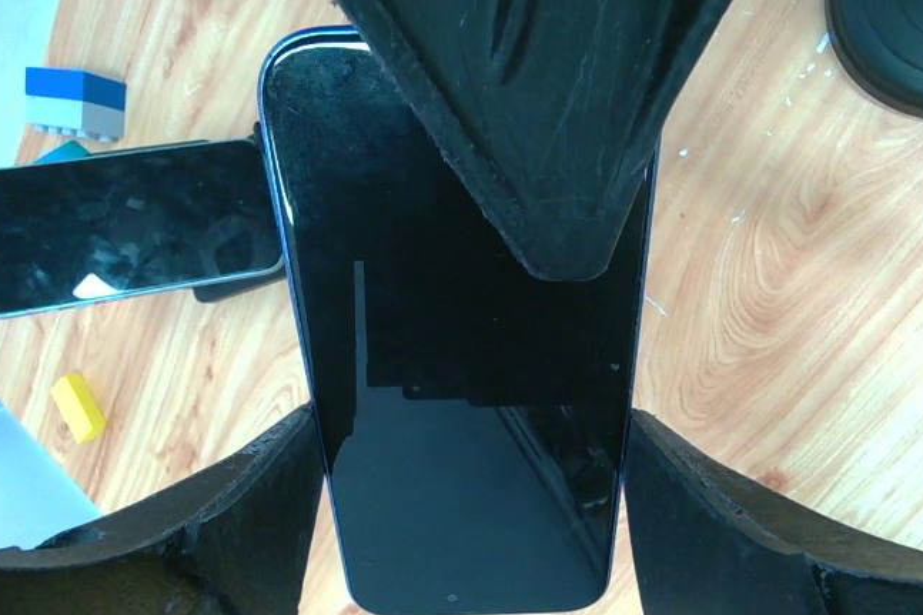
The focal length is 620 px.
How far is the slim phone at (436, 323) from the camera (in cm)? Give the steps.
Real span ≈ 7.0 cm
Opposite edges: (296, 319), (638, 331)
Span in the image = √((638 - 296)² + (331 - 319)²) = 342 px
Distance from the camera = focal length · real span / span in the image = 620 · 7.0 / 342 = 12.7 cm
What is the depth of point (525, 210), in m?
0.09
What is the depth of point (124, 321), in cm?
46.9
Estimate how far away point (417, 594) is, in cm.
16.8
